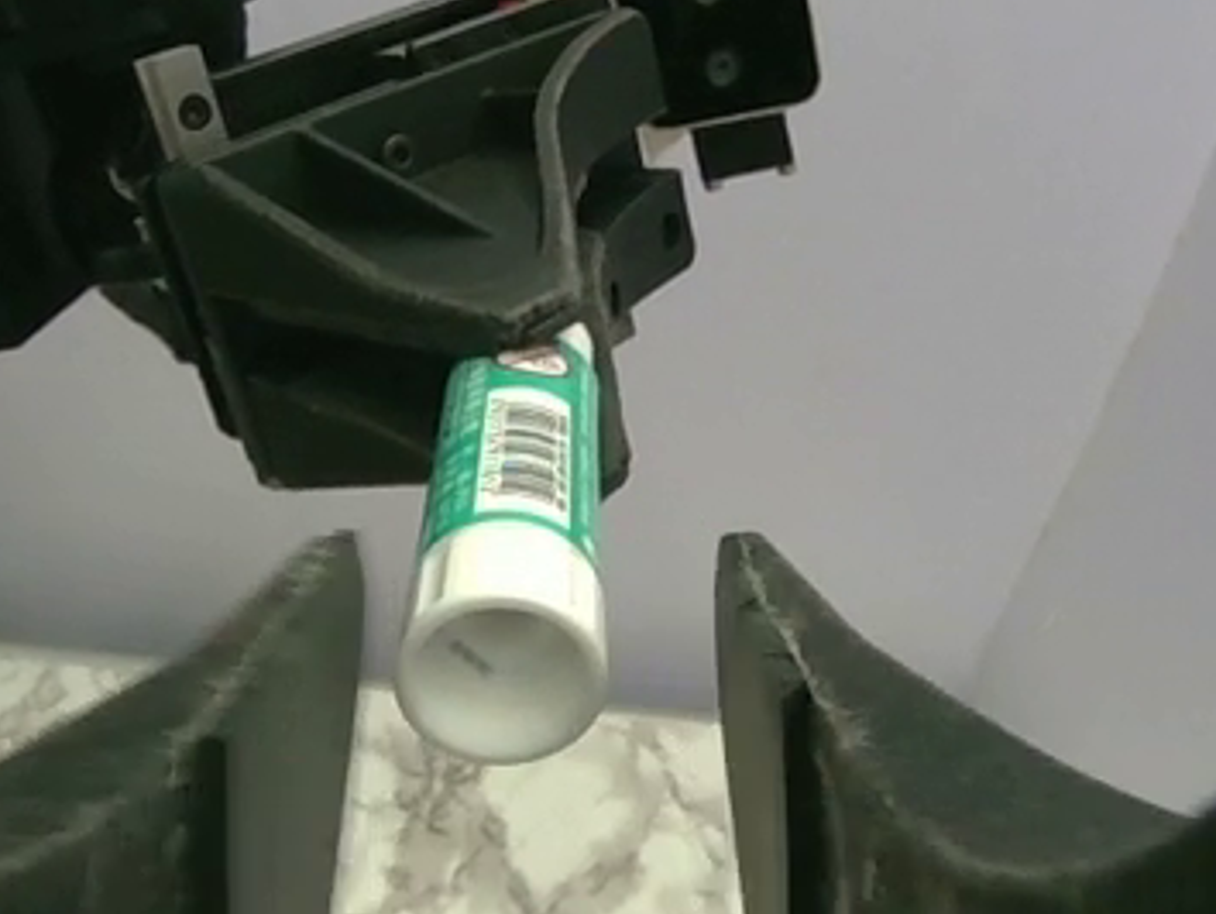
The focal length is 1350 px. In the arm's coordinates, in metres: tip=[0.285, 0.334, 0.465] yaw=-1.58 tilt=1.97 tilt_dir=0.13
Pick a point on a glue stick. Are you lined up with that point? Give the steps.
Glue stick: pixel (499, 661)
Spot straight below the gripper: (545, 564)
Gap right in the image ≈ -0.004 m
Gap up in the image ≈ -0.023 m
Image right, in the arm's axes = (cos(yaw), sin(yaw)) = (cos(-1.58), sin(-1.58)) = (-0.009, -1.000)
Image up, in the arm's axes = (-sin(yaw), cos(yaw)) = (1.000, -0.009)
Move = gap right × image right + gap up × image up = -0.004 × (-0.009, -1.000) + (-0.023) × (1.000, -0.009) = (-0.023, 0.004) m
Target = tip + move = (0.285, 0.334) + (-0.023, 0.004) = (0.262, 0.338) m
Distance to move = √((-0.023)² + 0.004²) = 0.023 m
Lined up (within 0.02 m)? 0.023 ≥ 0.02, so no
